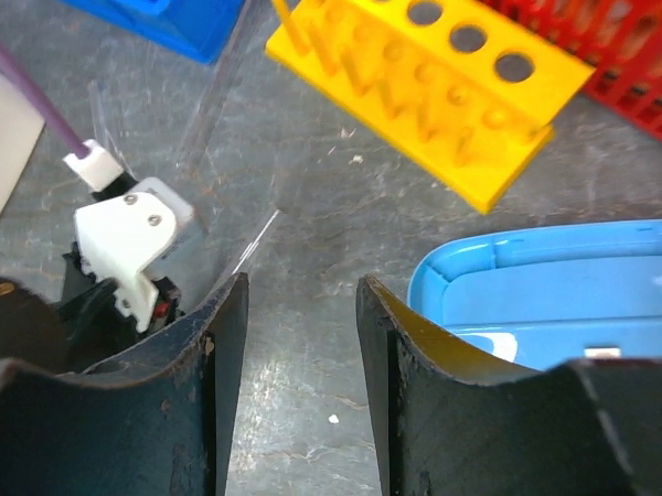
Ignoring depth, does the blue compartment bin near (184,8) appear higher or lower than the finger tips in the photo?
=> higher
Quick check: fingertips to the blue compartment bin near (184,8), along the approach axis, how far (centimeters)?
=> 27.6 centimeters
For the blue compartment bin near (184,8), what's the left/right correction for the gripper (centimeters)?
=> 9.2 centimeters to the left
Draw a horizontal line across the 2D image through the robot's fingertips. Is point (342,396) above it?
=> no
